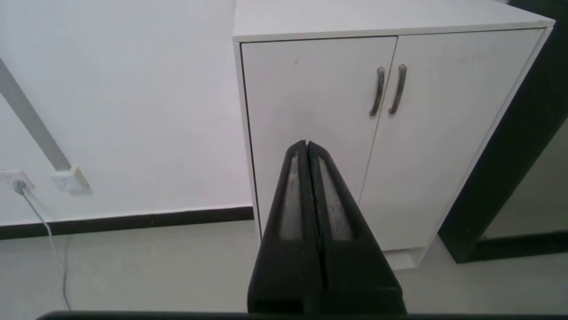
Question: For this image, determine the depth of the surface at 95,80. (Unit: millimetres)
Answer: 605

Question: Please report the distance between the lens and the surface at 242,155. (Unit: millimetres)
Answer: 773

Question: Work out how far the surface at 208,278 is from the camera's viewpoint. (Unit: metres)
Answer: 0.803

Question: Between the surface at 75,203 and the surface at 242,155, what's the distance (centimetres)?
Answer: 50.8

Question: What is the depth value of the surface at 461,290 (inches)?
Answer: 30.9

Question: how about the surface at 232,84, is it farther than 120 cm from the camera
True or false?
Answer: False.

